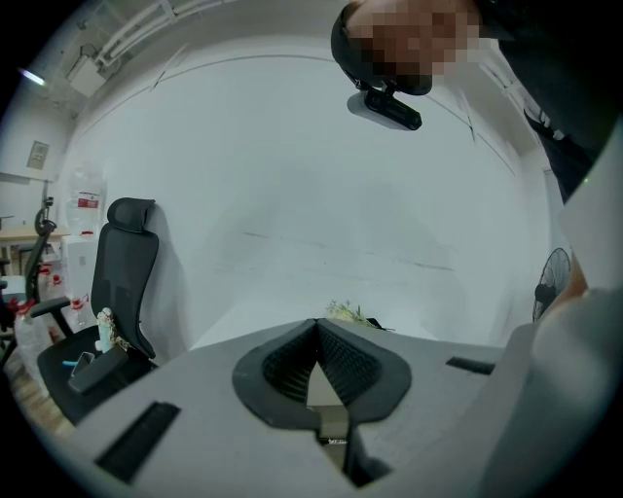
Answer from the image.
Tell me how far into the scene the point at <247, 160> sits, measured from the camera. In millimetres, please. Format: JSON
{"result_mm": 532}
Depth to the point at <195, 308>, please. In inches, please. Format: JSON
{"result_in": 21.5}
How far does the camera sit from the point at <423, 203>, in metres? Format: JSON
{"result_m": 0.580}
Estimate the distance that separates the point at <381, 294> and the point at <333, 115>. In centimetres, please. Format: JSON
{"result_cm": 84.1}
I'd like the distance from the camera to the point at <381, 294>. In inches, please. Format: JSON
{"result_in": 23.1}
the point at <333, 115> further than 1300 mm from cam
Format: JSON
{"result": false}
